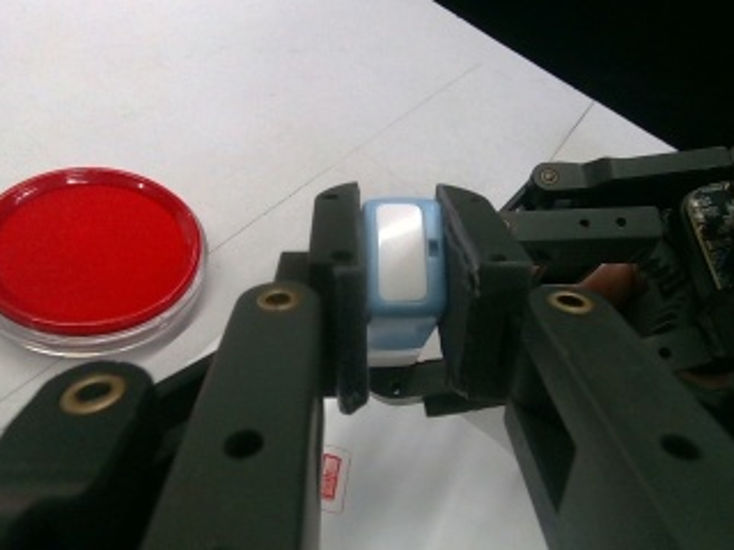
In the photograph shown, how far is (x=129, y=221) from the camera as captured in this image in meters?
0.19

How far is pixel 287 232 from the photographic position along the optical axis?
0.23 metres

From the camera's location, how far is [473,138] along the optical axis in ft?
1.10

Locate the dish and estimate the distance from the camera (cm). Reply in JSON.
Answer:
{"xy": [83, 257], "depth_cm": 17.4}

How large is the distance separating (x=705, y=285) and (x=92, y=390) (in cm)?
13.9

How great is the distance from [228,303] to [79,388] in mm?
137

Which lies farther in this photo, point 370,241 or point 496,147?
point 496,147

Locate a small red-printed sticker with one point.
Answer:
(331, 475)

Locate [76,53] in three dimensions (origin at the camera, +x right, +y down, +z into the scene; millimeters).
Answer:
(-152, -117, 257)

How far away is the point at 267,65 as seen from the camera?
30.9 cm

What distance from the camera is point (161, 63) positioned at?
0.28 metres

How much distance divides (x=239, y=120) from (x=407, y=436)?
187mm

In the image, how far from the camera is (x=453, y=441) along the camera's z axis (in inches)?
7.56

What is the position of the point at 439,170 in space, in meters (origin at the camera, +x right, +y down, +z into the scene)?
(0.044, -0.063, 0.300)

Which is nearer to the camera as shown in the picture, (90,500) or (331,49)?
(90,500)

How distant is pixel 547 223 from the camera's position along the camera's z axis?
5.56 inches

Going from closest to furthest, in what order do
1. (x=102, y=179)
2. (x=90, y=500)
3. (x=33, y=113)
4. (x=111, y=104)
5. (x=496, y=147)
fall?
(x=90, y=500) → (x=102, y=179) → (x=33, y=113) → (x=111, y=104) → (x=496, y=147)

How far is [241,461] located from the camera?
2.01 inches

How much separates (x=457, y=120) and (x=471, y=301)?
283 mm
